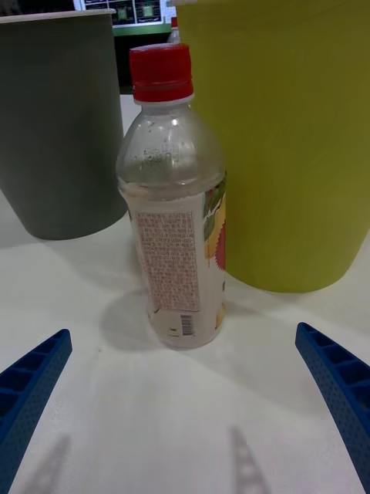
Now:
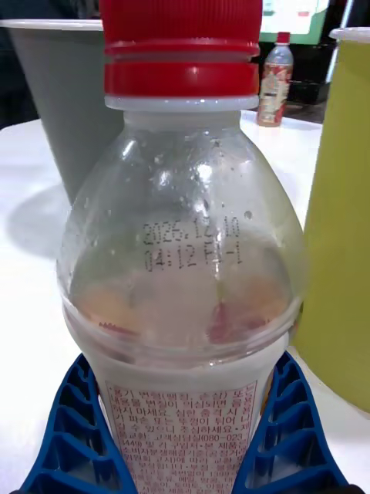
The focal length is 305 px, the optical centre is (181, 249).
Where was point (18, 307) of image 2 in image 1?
out of view
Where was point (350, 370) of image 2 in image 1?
[252, 260]
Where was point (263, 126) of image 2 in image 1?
hidden
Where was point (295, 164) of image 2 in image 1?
hidden
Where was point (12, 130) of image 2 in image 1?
out of view
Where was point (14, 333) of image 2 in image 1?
out of view
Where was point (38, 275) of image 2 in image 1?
out of view
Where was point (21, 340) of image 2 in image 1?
out of view
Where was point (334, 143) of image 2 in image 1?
hidden
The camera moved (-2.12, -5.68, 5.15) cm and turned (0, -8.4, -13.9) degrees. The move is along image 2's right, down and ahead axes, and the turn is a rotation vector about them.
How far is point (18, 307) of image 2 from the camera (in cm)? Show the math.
In image 1: out of view, so can't triangulate
Depth by eye ~ 29.8 cm
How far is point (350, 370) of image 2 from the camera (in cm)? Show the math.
In image 1: (252, 260)
Lens distortion: small
Without the rotation = (252, 260) rotated by (0, 8.4, 13.9) degrees = (296, 284)
Parallax in y = 284 - 370 = -86 px
Pixels from centre = 284 - 249 = 35 px
Depth = (focal length * move down - pixels from centre * move ahead) / parallax = (305 * (-5.68) - 35 * 5.15) / (-86) = (-1732.4 - 180.25) / (-86) = -1912.65 / (-86) = 22.2 cm
